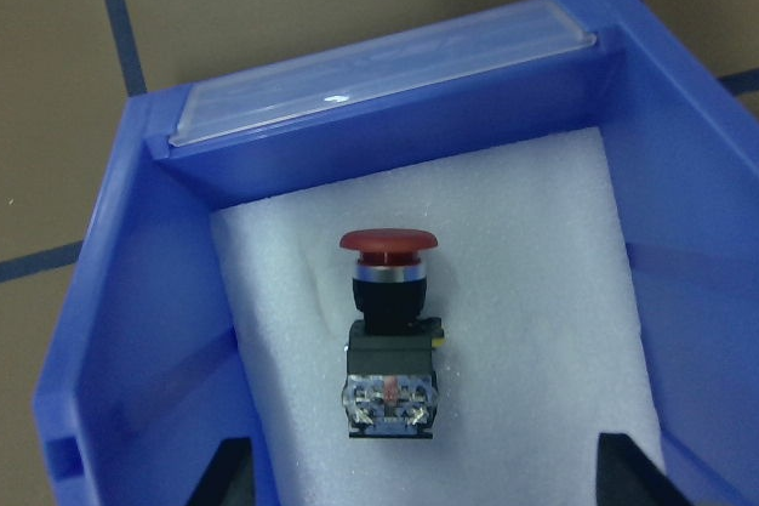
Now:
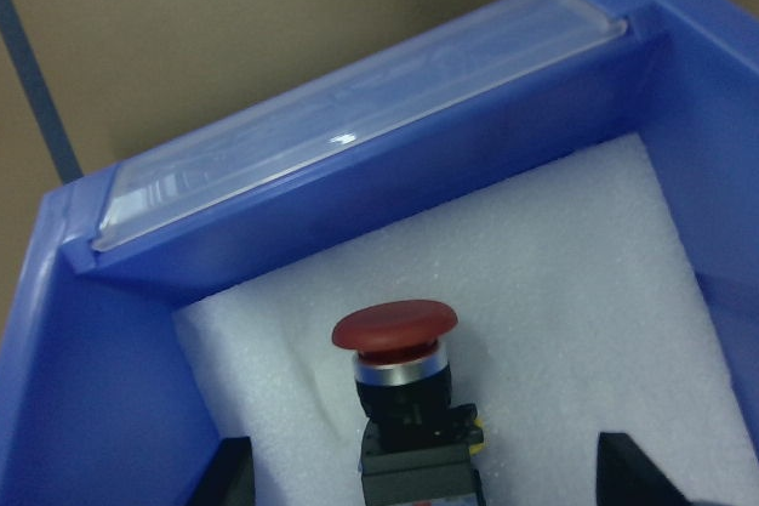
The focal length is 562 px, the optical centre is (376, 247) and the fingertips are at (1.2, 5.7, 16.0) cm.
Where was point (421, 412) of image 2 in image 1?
[400, 307]
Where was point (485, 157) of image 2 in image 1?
[477, 126]
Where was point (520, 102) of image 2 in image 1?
[509, 84]
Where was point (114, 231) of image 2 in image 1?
[187, 132]
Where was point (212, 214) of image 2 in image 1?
[263, 132]
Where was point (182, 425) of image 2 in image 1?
[208, 303]
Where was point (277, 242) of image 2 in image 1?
[305, 166]
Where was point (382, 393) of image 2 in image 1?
[372, 288]
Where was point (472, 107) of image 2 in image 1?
[472, 82]
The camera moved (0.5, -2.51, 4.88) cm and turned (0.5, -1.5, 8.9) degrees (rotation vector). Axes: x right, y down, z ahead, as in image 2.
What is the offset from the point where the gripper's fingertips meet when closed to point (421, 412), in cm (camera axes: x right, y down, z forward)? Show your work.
Match in image 1: (400, 307)
Lens distortion: small
With the camera's turn undone = (400, 307) rotated by (-0.5, 1.5, -8.9) degrees = (424, 306)
Disparity in y = 306 - 412 = -106 px
Pixels from centre = 306 - 247 = 59 px
Depth = (focal length · move down - pixels from centre · move ahead) / disparity = (562 · (-2.51) - 59 · 4.88) / (-106) = (-1410.62 - 287.92) / (-106) = -1698.54 / (-106) = 16.0 cm
Right of the camera = (x - centre x) · depth / focal length = (421 - 376) · 16.0 / 562 = 1.3 cm
Down from the camera = (y - centre y) · depth / focal length = (412 - 247) · 16.0 / 562 = 4.7 cm
Offset = (right, down, depth) - fingertips = (1.3, 4.7, 16.0) - (1.2, 5.7, 16.0) = (0.1, -1.0, 0.0) cm
Between the fingers? maybe
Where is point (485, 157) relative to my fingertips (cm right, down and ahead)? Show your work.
Match in image 1: (477, 126)
Lens distortion: small
With the camera's turn undone = (477, 126) rotated by (-0.5, 1.5, -8.9) degrees = (472, 115)
Disparity in y = 115 - 157 = -42 px
Pixels from centre = 115 - 247 = -132 px
Depth = (focal length · move down - pixels from centre · move ahead) / disparity = (562 · (-2.51) - (-132) · 4.88) / (-42) = (-1410.62 - (-644.16)) / (-42) = -766.46 / (-42) = 18.2 cm
Right of the camera = (x - centre x) · depth / focal length = (485 - 376) · 18.2 / 562 = 3.5 cm
Down from the camera = (y - centre y) · depth / focal length = (157 - 247) · 18.2 / 562 = -2.9 cm
Offset = (right, down, depth) - fingertips = (3.5, -2.9, 18.2) - (1.2, 5.7, 16.0) = (2.3, -8.6, 2.2) cm
Between the fingers? no
